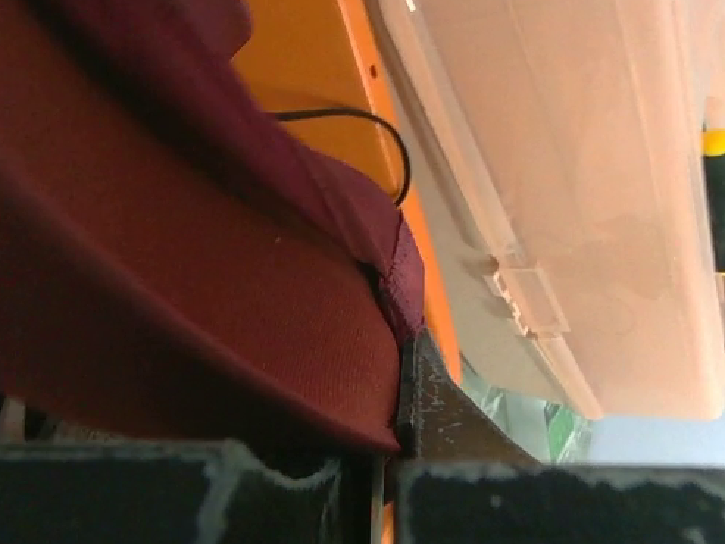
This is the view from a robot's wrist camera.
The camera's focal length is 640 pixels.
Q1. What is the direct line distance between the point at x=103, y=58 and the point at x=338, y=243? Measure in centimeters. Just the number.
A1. 4.6

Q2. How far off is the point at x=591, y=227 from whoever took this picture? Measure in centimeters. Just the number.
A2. 32.3

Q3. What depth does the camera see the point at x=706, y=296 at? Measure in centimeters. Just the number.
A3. 35.9

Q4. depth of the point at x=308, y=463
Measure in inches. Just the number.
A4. 2.9

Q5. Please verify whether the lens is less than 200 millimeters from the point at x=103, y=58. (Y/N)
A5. Y

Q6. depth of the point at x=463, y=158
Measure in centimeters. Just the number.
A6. 31.1

